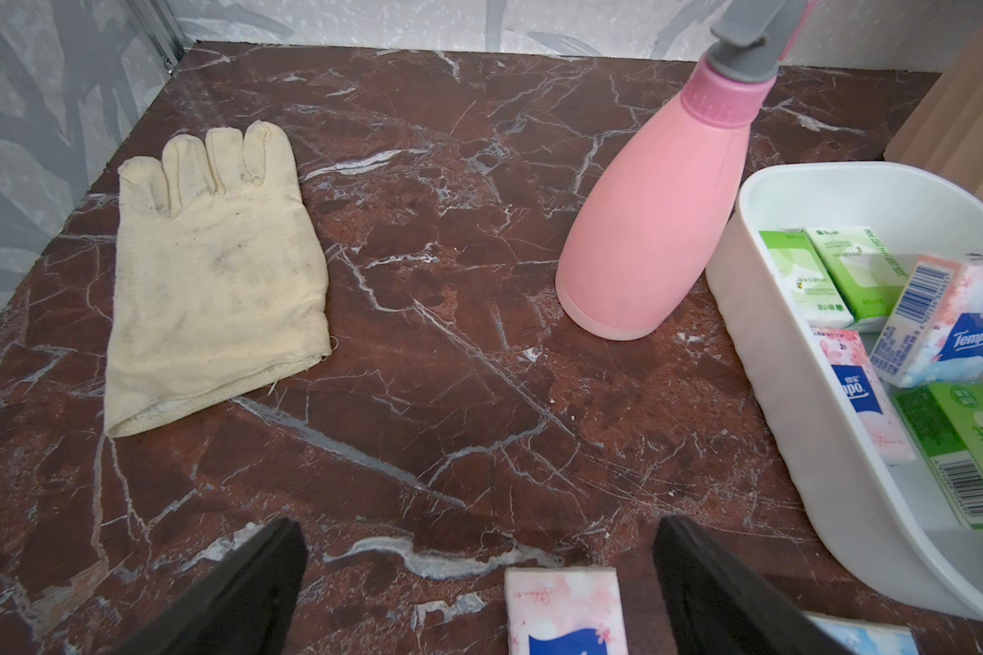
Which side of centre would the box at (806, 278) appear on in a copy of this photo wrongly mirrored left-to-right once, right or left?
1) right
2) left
2
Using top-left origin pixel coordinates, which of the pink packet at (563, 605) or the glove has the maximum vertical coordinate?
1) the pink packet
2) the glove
1
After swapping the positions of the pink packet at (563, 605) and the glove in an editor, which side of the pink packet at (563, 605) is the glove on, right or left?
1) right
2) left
1
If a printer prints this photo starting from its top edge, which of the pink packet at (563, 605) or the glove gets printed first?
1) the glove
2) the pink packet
1
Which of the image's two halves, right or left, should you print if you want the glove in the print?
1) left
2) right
1
